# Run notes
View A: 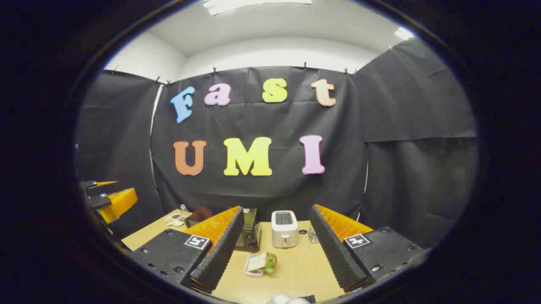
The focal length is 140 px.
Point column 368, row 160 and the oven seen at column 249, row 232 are 0.974 metres apart.
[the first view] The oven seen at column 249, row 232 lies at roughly 0.470 metres from the camera.
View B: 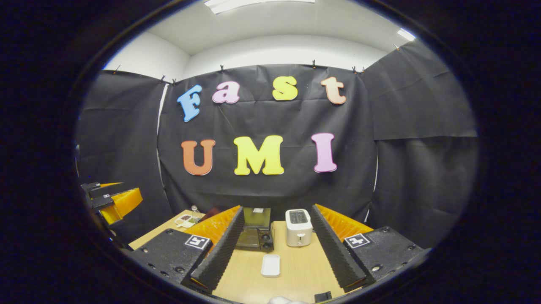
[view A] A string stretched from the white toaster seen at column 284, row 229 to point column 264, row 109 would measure 0.888 metres.
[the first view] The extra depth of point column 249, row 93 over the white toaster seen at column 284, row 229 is 0.436 metres.
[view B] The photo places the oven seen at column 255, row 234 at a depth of 0.472 metres.
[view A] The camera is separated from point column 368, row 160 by 0.849 metres.
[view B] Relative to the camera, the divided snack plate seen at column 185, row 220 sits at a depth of 0.710 metres.
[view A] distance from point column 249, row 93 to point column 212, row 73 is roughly 0.492 metres
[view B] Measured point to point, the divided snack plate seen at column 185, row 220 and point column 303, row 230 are 0.806 metres apart.
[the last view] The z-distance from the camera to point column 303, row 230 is 0.507 metres.
